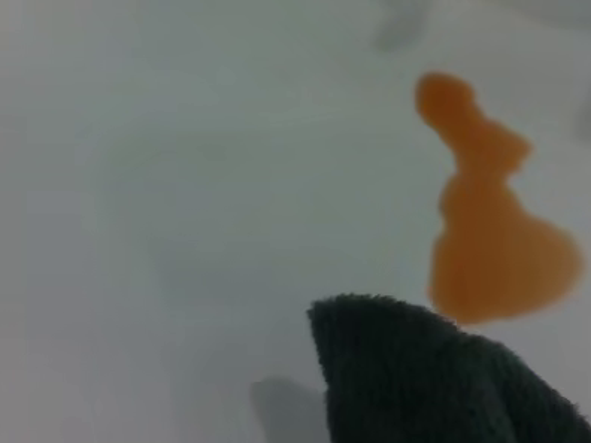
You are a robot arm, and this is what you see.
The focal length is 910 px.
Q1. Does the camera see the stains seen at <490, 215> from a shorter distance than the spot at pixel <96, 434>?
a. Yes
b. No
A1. b

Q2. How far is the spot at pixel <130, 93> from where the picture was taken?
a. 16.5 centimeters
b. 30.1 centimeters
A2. b

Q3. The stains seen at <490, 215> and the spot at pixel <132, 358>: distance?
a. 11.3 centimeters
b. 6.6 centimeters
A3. a

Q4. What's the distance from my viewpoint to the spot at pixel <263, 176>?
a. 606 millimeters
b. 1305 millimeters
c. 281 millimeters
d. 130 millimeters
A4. c

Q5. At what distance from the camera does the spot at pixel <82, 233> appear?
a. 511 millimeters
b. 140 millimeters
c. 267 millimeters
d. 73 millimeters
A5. c

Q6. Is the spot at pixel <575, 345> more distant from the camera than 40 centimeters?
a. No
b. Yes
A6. a

